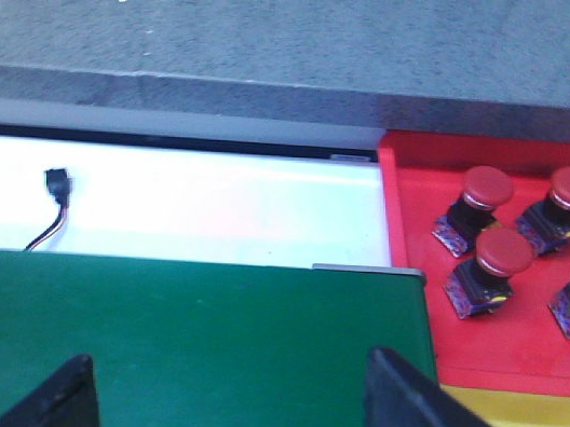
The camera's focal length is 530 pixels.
**To grab the red tray located at column 515, row 349, do I steer left or right?**
right

**Is the red button located at column 503, row 250 further left than the gripper is? Yes or no?**
no

**Guess how far the red button located at column 503, row 250 is from the lens.**
0.371 m

**Is the red tray located at column 515, row 349 beyond where the jaws end up after a 0.5 m advance along their pointing direction? Yes or no?**
no

